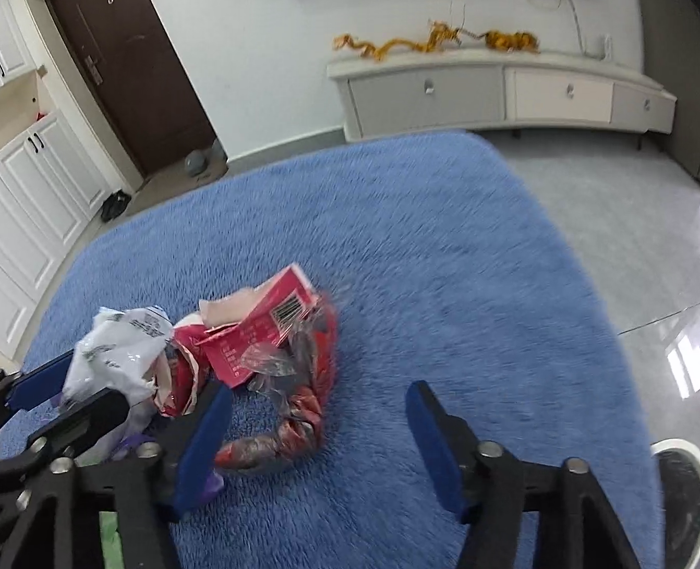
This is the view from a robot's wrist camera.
Find the distance between the twisted red wrapper @ (303,411) and the white bag @ (121,353). Give it in millimeters.
Answer: 97
How distant is the point at (226,379) from the point at (580,361)? Give it in millimeters.
Answer: 193
What's farther from the viewpoint: the pink carton @ (267,333) or the twisted red wrapper @ (303,411)?
Answer: pink carton
What's the straight distance from the pink carton @ (267,333) over to the spot @ (429,254)? Give it in millimeters.
Answer: 111
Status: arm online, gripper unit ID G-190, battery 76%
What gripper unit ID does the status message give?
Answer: G-190
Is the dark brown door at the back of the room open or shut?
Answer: The dark brown door is shut.
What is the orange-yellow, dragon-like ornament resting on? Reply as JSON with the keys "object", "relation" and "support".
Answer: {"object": "orange-yellow ornament", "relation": "on", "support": "long low cabinet"}
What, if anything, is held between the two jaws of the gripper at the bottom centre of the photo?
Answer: Nothing is held between those two jaws.
